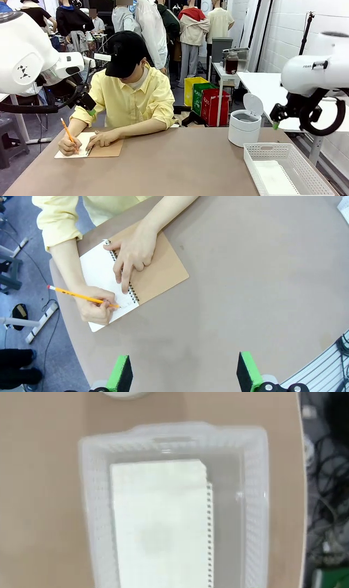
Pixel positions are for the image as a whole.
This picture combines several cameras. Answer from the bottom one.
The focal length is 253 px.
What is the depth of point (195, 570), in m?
0.367
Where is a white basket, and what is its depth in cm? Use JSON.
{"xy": [93, 527], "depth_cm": 28.8}
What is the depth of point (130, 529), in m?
0.358
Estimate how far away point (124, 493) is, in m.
0.349
